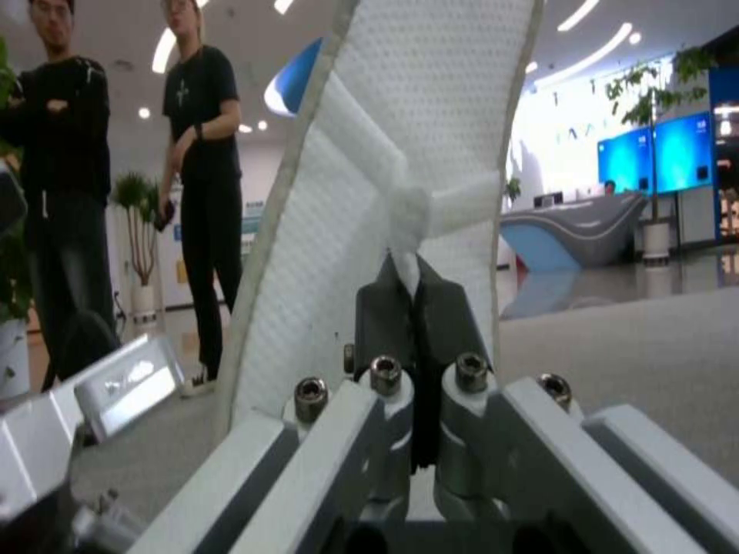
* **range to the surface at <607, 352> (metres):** 1.86
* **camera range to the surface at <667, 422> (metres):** 1.13
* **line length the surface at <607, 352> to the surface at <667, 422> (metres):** 0.78
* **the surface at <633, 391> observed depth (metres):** 1.39
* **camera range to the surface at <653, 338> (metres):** 1.97
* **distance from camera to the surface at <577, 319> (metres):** 2.61
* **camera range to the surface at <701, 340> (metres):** 1.84
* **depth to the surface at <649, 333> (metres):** 2.08
